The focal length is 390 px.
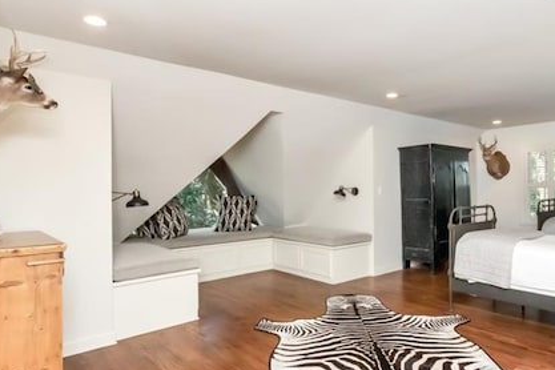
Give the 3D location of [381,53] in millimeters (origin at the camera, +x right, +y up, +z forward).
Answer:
(898, 1122, 3308)

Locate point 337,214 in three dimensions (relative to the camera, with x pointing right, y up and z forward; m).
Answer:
(0.95, -0.47, 6.04)

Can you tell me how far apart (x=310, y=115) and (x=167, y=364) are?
325 centimetres

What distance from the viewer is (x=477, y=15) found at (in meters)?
2.49

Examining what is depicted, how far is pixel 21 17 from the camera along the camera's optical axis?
2.90 meters

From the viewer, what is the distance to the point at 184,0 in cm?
252

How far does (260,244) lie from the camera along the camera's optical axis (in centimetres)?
618

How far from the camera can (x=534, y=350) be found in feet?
8.99

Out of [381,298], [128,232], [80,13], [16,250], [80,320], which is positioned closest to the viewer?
[16,250]

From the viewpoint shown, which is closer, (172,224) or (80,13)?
(80,13)

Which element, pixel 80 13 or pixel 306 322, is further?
pixel 306 322

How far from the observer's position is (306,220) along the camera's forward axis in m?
6.55

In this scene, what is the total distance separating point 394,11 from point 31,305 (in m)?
2.66

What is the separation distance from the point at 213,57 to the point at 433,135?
4.27 metres

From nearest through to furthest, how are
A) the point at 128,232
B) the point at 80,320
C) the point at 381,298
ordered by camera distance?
the point at 80,320 → the point at 381,298 → the point at 128,232

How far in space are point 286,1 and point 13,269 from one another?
207 centimetres

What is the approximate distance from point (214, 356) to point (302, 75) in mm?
2700

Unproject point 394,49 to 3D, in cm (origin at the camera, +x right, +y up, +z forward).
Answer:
(98, 112, 320)

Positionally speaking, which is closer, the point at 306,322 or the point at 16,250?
the point at 16,250

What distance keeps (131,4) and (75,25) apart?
0.63 metres

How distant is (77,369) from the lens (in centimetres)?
298

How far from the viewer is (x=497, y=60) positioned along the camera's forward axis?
3.35m

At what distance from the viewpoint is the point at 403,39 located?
296cm
